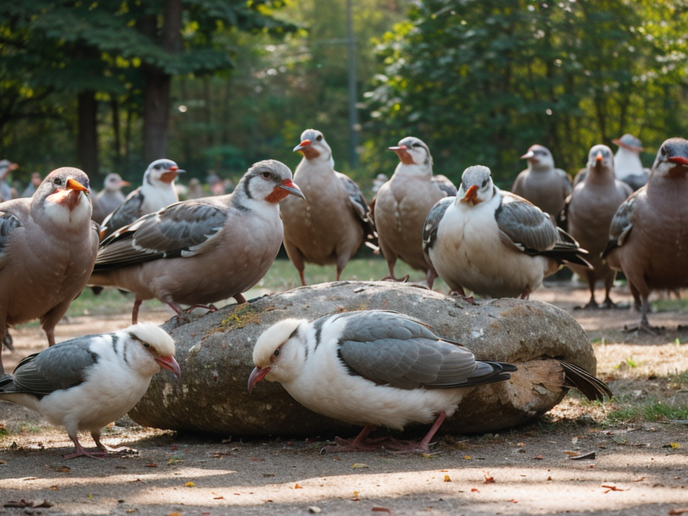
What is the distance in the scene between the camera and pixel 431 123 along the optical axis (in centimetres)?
1847

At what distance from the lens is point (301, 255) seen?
356 inches

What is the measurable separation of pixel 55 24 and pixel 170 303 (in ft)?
58.4

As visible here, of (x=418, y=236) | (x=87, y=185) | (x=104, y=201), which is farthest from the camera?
(x=104, y=201)

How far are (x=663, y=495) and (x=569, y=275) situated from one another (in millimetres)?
13848

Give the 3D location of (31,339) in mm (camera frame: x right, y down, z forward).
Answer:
(-3819, 998, 9996)

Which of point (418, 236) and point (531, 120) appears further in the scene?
point (531, 120)

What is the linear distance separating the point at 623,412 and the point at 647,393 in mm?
714

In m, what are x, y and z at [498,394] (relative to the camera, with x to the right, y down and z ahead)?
(0.99, 0.87, 5.25)

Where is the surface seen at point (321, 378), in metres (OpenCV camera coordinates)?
(-0.13, 0.70, 4.78)

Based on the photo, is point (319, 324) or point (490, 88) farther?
point (490, 88)

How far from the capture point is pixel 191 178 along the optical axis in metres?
36.8

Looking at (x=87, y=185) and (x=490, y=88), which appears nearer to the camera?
(x=87, y=185)

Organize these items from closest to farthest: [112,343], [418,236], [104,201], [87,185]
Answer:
1. [112,343]
2. [87,185]
3. [418,236]
4. [104,201]

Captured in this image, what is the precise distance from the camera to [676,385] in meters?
6.45

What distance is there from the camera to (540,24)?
1775 centimetres

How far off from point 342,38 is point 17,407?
143 ft

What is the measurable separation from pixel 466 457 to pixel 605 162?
721cm

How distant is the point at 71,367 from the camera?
4.91m

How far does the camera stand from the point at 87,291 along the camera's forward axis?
15.8 meters

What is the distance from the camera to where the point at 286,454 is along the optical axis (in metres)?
5.05

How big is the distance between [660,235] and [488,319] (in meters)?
3.84

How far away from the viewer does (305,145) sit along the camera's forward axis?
825 centimetres
